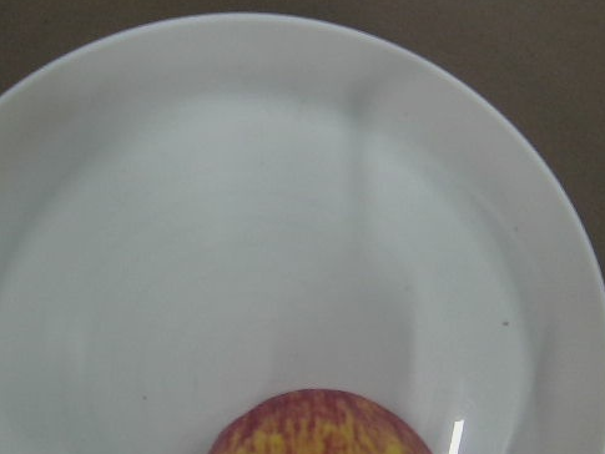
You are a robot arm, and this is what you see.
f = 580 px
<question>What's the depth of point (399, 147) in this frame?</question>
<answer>0.154m</answer>
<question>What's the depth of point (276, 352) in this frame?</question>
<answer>0.156m</answer>
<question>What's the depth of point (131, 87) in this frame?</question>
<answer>0.143m</answer>
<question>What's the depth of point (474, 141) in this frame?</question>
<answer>0.148m</answer>
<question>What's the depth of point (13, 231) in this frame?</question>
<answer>0.147m</answer>
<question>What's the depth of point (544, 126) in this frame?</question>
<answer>0.164m</answer>
